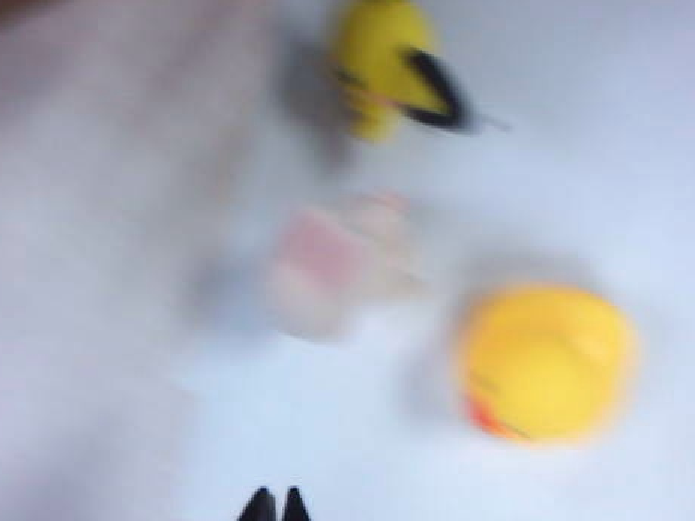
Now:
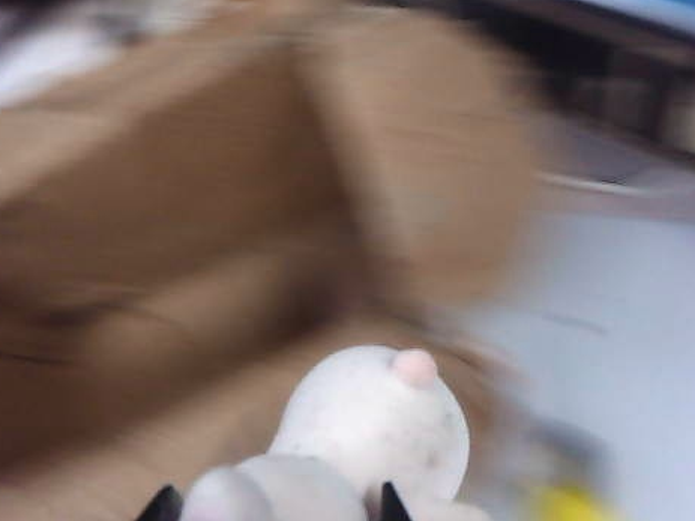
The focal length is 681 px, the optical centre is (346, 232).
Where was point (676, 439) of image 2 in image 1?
out of view
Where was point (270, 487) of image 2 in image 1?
moved
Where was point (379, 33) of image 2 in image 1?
out of view
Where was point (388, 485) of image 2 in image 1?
on the gripper
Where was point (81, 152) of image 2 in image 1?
out of view
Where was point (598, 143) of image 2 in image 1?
out of view
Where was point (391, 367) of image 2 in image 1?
moved
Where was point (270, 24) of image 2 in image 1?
out of view
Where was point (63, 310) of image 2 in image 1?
out of view
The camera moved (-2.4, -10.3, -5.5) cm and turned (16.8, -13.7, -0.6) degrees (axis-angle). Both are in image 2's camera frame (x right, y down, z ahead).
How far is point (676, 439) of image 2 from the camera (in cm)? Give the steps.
Same point in image 1: out of view, so can't triangulate
Depth by eye ≈ 29.1 cm
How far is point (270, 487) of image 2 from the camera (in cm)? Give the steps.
Same point in image 1: it moved, so can't triangulate
Depth by eye ≈ 8.7 cm
